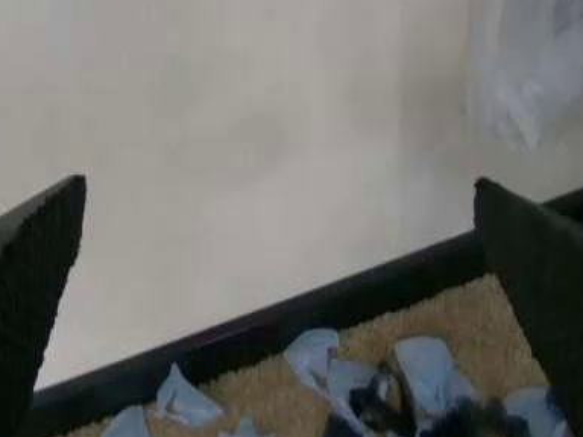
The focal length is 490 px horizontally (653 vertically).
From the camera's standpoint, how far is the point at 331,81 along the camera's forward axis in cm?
34.0

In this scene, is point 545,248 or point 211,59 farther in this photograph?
point 211,59

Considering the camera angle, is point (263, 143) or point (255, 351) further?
point (255, 351)

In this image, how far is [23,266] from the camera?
0.293ft

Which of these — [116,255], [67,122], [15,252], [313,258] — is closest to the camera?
[15,252]

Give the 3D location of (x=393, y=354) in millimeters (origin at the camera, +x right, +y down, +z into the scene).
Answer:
(92, 93, 468)

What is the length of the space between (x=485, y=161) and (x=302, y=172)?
0.167m

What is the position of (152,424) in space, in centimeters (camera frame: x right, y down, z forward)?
(-12.7, 14.0, 44.1)

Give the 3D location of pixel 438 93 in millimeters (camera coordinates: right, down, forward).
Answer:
(107, -70, 377)

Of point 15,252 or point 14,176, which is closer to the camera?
point 15,252

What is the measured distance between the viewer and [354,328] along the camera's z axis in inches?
19.09

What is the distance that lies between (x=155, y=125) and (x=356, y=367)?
25.5 centimetres

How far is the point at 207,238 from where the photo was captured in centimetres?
38.1

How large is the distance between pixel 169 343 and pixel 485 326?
0.293 metres

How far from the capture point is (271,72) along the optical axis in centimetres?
32.0

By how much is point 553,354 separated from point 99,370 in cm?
39.3

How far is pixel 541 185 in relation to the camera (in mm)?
477

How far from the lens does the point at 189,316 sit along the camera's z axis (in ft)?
1.386

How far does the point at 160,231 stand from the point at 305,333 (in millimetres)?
172

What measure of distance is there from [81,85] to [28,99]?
0.032 meters

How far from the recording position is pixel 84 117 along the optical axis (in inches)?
11.55

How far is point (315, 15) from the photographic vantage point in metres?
0.309

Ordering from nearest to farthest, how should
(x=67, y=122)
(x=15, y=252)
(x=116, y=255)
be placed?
(x=15, y=252)
(x=67, y=122)
(x=116, y=255)
